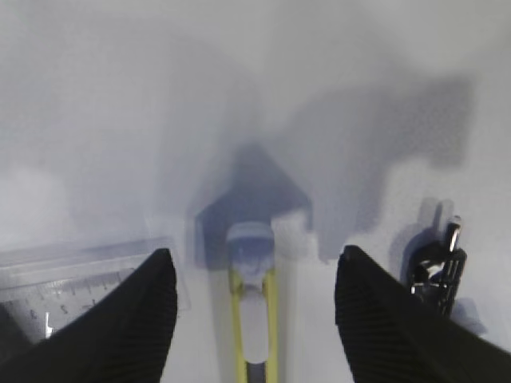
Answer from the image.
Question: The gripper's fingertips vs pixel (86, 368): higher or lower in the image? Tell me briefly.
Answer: In the image, the gripper's fingertips appear higher than pixel (86, 368).

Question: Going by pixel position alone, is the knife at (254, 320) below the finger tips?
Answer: Yes.

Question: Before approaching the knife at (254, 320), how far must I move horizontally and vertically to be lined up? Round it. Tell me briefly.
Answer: Move 0 cm to the right and 2 cm down.

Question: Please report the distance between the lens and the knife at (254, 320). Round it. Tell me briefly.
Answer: I'd say 13 cm.

